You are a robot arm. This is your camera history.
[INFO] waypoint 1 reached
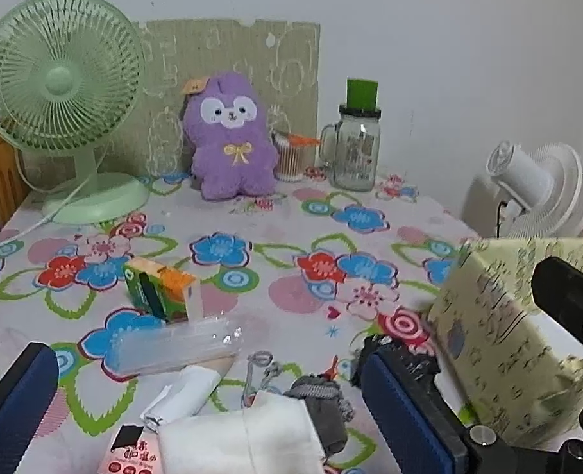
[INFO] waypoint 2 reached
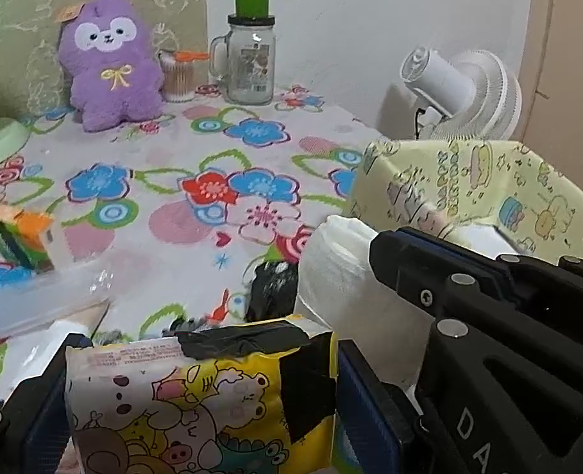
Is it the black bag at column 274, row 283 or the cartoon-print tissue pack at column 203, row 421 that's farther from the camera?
The farther one is the black bag.
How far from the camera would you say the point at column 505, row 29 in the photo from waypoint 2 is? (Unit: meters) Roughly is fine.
Close to 0.99 m.
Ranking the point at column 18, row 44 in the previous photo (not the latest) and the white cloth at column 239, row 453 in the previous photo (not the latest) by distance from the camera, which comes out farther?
The point at column 18, row 44 in the previous photo (not the latest) sits farther back.
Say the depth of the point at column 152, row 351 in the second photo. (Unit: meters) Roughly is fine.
Somewhere near 0.09 m.
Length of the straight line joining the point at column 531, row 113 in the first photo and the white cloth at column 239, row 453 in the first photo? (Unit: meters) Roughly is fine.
That's roughly 1.10 m.
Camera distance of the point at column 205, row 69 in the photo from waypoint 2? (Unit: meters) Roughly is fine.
The depth is 0.65 m.
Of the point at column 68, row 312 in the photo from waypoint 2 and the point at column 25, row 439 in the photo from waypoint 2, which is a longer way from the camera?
The point at column 68, row 312 in the photo from waypoint 2, I'd say.
